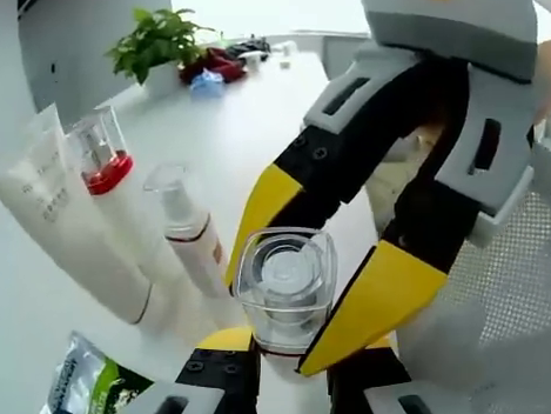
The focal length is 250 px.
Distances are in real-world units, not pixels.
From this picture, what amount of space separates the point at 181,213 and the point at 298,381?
14.2 cm

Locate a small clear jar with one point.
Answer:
[284, 282]

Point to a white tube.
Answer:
(62, 213)

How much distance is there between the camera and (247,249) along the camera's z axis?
7.9 cm

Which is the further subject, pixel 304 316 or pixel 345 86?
pixel 345 86

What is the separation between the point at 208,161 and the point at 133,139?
0.916ft

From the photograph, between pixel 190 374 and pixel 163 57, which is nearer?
pixel 190 374

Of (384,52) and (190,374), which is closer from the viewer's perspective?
(190,374)

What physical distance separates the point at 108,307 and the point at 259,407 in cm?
12.7

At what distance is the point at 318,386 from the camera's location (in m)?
0.143

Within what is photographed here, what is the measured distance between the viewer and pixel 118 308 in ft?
0.454

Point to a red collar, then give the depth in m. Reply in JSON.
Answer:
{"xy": [107, 184], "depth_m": 0.134}

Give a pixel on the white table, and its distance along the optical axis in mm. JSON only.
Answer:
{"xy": [236, 131], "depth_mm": 466}

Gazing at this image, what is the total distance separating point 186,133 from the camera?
48.7 cm

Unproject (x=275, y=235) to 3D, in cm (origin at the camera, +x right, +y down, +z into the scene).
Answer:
(0.0, 0.9, 8.0)

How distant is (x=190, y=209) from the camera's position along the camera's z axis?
0.144 metres

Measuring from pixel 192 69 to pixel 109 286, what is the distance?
92.2cm

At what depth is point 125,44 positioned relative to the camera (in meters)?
0.623

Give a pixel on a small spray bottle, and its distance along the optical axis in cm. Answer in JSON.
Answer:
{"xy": [186, 232], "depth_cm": 14.5}

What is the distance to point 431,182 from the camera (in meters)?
0.059

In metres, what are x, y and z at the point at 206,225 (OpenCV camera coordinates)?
(-0.045, 0.011, 0.157)

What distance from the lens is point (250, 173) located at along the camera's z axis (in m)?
0.349

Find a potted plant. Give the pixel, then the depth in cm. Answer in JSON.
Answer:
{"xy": [155, 44], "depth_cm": 60.4}
